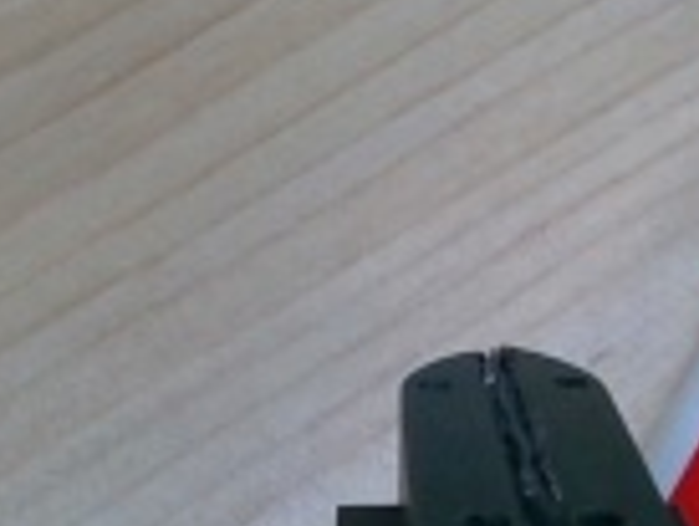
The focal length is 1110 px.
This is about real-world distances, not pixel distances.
The segment joining point (191, 411) and point (436, 104) has a length of 2.2 inches.
The picture puts point (681, 227) at a depth of 5.8 inches.
A string stretched from point (681, 227) to point (323, 217) would measure 1.9 inches.
Along the camera's viewing axis, point (497, 7) is 6.5 inches out.
